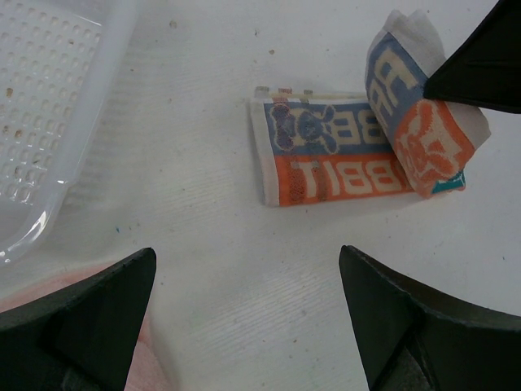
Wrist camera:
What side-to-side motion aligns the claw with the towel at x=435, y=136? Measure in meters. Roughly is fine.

0.13 m to the right, more or less.

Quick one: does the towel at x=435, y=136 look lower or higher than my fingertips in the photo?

The towel at x=435, y=136 is higher in the photo.

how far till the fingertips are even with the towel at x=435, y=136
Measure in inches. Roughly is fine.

About 4 in, forward only.

